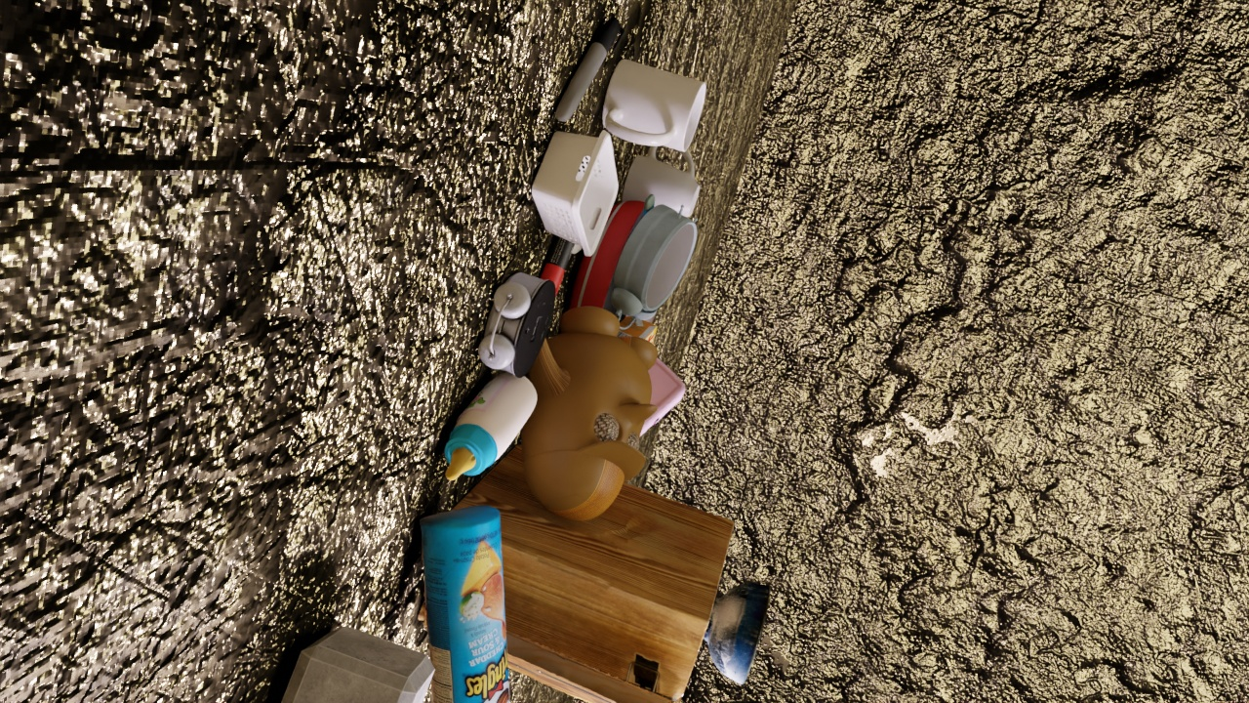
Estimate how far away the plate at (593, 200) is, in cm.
100.4
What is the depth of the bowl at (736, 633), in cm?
102.4
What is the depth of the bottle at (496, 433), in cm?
80.2
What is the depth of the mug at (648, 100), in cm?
93.6
